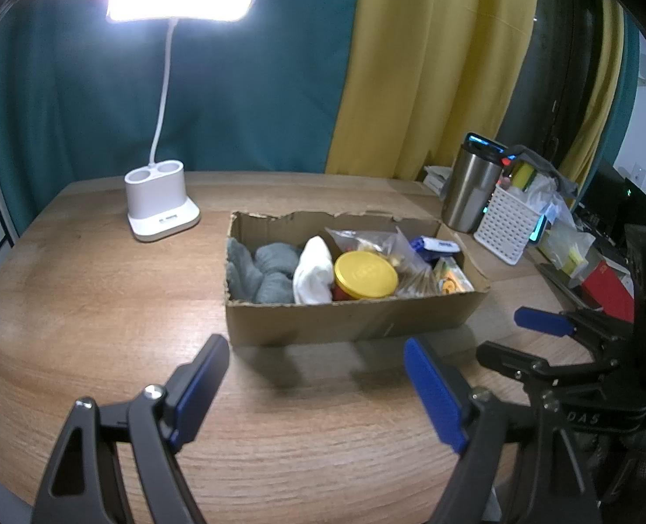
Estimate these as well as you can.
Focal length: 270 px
> Identify the one closer to the camera: the spot at pixel <237, 279> or the spot at pixel <534, 165>.
Between the spot at pixel <237, 279> and the spot at pixel <534, 165>, the one more in the foreground is the spot at pixel <237, 279>.
> Identify the one closer to the camera: the worktop at <98, 319> or the spot at pixel <148, 156>.
Between the worktop at <98, 319> and the spot at pixel <148, 156>, the one more in the foreground is the worktop at <98, 319>.
> Identify the one closer to the camera: the spot at pixel <406, 118> or the spot at pixel <398, 352>.
Between the spot at pixel <406, 118> and the spot at pixel <398, 352>, the one more in the foreground is the spot at pixel <398, 352>.
> The worktop at <98, 319> from the spot at pixel <237, 279>, distance? Report lengths in inches.
The estimated distance from the spot at pixel <237, 279> to the worktop at <98, 319> is 6.7 inches.
